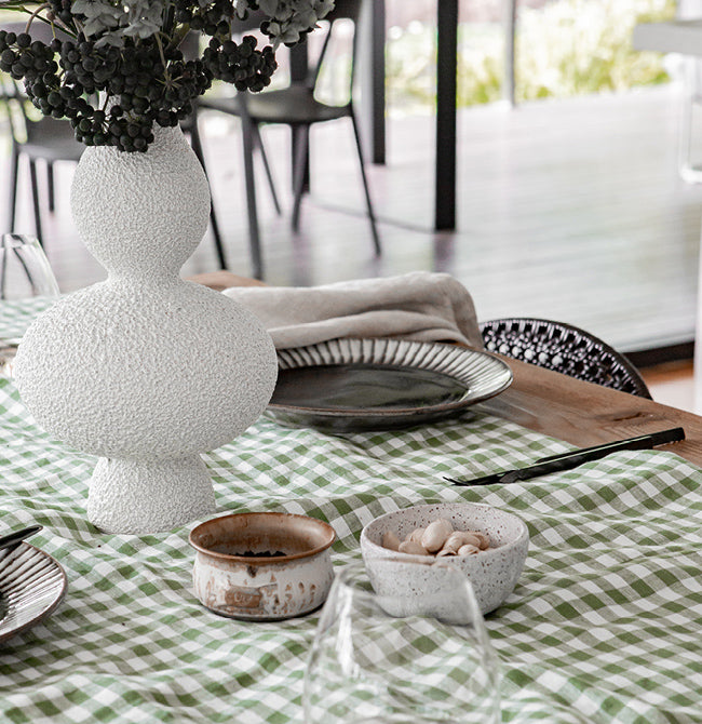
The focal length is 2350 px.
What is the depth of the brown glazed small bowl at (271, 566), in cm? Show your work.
Opposite edges: (193, 566), (332, 566)
Real span parallel to the image plane ~ 9.1 cm
Span in pixels = 332 - 193 = 139 px
Depth = focal length * real span / span in pixels = 2350 * 9.1 / 139 = 153.8 cm
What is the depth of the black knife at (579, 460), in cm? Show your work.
Opposite edges: (454, 484), (684, 434)
Real span parallel to the image plane ~ 18.1 cm
Span in pixels = sqrt((684 - 454)**2 + (484 - 434)**2) = 235 px
Depth = focal length * real span / span in pixels = 2350 * 18.1 / 235 = 181.0 cm
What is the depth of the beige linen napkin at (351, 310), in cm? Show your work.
Opposite edges: (222, 292), (469, 292)
Real span parallel to the image plane ~ 22.7 cm
Span in pixels = 469 - 222 = 247 px
Depth = focal length * real span / span in pixels = 2350 * 22.7 / 247 = 216.0 cm
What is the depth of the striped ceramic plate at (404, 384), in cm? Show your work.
Opposite edges: (275, 385), (510, 384)
Real span parallel to the image plane ~ 20.0 cm
Span in pixels = sqrt((510 - 275)**2 + (385 - 384)**2) = 235 px
Depth = focal length * real span / span in pixels = 2350 * 20.0 / 235 = 200.0 cm
